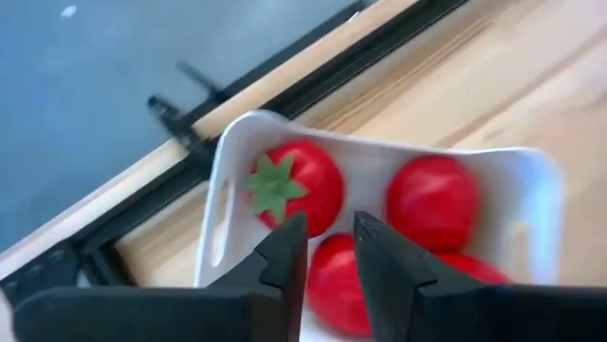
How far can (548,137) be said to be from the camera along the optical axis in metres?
0.244

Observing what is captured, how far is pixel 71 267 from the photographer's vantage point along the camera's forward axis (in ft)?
0.744

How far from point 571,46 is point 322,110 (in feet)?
0.684

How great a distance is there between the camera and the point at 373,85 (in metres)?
0.252

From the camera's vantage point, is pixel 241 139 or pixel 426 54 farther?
pixel 426 54

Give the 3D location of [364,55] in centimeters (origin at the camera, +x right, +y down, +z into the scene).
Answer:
(4.6, -9.2, 24.0)

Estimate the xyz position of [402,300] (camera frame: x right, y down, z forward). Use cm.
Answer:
(2.0, 2.7, 6.4)

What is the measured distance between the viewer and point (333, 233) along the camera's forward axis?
21.9 cm

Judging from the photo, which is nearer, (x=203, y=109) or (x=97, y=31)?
(x=203, y=109)

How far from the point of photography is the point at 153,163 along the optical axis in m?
0.250

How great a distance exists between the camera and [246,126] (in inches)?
7.21

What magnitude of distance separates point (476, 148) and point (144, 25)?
0.838 m

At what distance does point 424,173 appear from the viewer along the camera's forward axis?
187mm

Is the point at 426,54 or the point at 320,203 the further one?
the point at 426,54

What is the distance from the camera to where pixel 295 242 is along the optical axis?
78 millimetres

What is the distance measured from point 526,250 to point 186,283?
0.270 metres

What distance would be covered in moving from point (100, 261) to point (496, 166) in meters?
0.287
